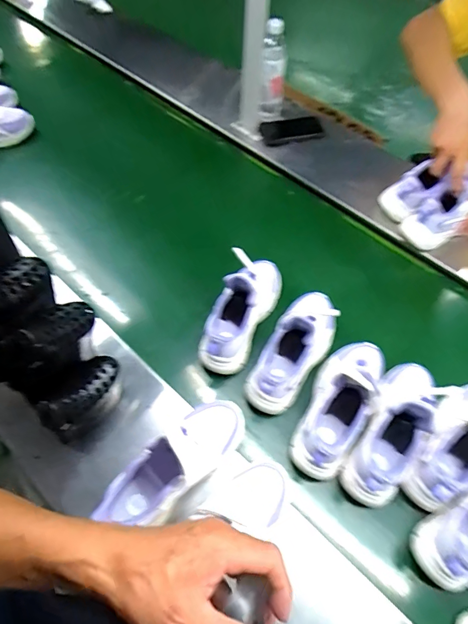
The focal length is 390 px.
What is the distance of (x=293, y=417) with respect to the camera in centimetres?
68.0

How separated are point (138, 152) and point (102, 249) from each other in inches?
13.51

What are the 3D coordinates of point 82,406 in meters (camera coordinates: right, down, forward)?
(-0.216, 0.134, 0.557)

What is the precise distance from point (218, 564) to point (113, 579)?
0.071m

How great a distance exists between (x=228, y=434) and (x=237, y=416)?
3.2cm

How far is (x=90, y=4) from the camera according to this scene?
1.323 meters

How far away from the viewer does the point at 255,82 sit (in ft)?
2.977

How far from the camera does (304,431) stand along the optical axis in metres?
0.604

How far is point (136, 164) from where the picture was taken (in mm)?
1228

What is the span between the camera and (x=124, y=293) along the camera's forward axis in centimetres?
117.3

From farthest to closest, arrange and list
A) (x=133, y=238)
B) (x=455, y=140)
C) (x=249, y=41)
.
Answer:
(x=133, y=238), (x=249, y=41), (x=455, y=140)

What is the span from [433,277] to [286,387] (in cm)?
41.8

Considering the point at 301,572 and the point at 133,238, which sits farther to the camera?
the point at 133,238

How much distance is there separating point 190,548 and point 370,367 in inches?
19.52

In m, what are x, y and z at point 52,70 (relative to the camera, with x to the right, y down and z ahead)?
(-0.550, -0.735, 1.186)

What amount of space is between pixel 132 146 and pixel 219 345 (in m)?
0.811

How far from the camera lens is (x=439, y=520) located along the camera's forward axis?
1.842 feet

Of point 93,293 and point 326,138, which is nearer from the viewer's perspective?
point 326,138

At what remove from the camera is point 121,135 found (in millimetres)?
1144

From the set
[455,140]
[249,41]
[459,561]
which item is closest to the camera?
[459,561]

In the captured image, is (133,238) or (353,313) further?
(133,238)

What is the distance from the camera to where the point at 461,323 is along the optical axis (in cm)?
76.5

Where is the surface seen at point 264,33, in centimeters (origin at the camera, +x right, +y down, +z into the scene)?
(6.4, -58.9, 82.7)
